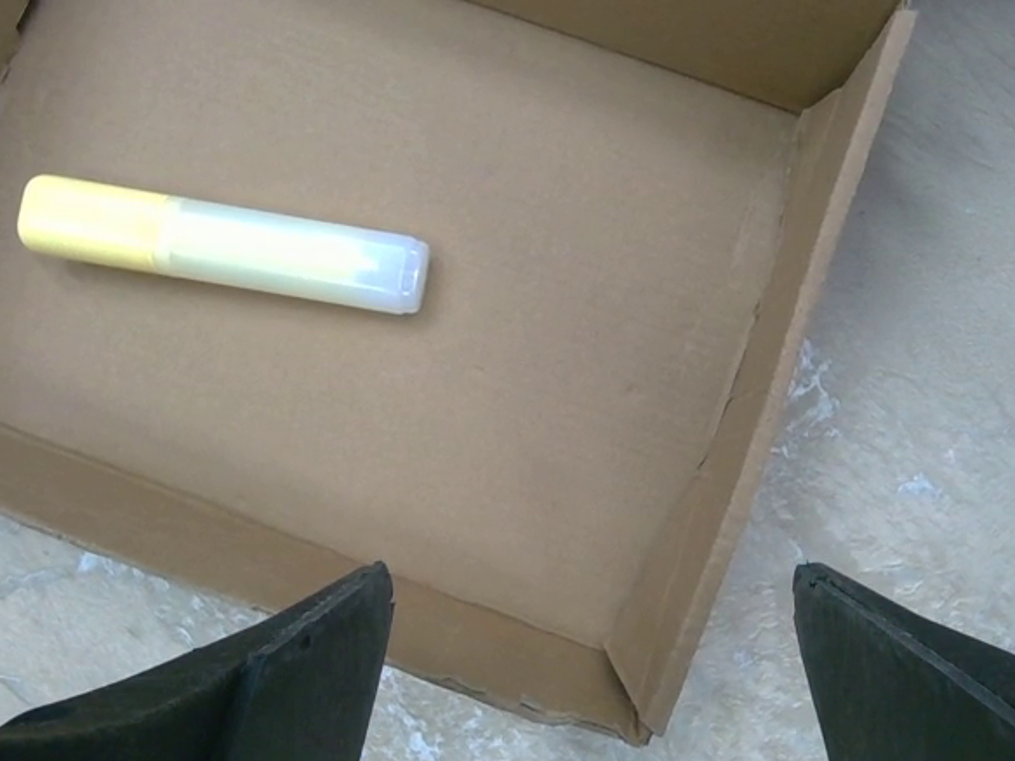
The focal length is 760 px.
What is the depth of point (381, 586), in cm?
13.9
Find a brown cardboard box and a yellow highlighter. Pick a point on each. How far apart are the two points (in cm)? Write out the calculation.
Brown cardboard box: at (510, 442), depth ~ 23.1 cm
Yellow highlighter: at (84, 221), depth ~ 21.6 cm
Difference across the image ~ 13.8 cm
Depth difference = 23.1 - 21.6 = 1.5 cm
Straight-line distance = sqrt(difference across the image**2 + depth difference**2) = sqrt(13.8**2 + 1.5**2) = 13.9 cm
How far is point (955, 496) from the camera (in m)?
0.232
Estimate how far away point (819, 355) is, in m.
0.234
